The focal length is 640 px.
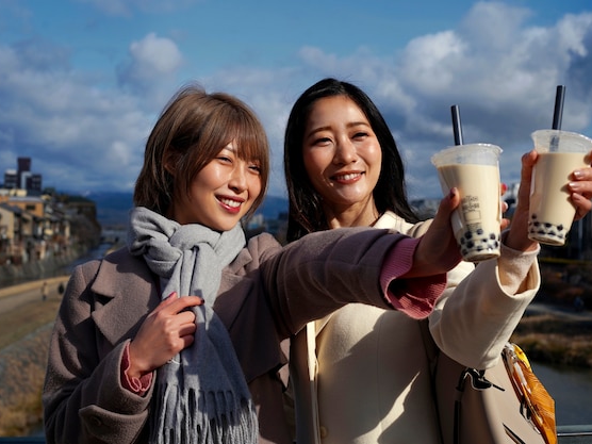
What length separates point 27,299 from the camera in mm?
38106

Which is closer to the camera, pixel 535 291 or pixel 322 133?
pixel 535 291

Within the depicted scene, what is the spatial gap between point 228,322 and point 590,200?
86 centimetres

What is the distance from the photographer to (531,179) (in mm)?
1242

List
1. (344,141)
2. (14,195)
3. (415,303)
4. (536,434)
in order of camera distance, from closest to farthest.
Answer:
(415,303) < (536,434) < (344,141) < (14,195)

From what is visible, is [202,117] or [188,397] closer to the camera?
[188,397]

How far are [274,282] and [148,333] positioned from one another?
1.11ft

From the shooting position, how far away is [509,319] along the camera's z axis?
1.45m

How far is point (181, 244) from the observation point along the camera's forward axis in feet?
5.35

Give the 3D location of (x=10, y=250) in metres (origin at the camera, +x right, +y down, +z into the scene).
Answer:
(-19.84, 1.99, 44.88)

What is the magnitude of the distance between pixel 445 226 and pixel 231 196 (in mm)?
680

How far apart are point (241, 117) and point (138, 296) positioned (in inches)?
21.2

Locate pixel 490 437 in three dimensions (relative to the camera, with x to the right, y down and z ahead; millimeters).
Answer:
(472, 523, 1564)

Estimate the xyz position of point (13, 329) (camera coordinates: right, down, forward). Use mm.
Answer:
(-13552, 5155, 30997)

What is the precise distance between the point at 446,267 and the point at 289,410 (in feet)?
3.27

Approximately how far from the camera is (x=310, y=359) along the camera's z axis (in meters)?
1.78

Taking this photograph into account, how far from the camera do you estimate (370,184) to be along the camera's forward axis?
2.14m

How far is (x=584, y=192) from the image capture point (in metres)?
1.20

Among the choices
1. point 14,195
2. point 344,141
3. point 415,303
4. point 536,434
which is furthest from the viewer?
point 14,195

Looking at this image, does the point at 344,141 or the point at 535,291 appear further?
the point at 344,141

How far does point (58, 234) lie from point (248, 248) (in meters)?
63.4

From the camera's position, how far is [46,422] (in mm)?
1574

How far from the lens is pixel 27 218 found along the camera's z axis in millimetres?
48416
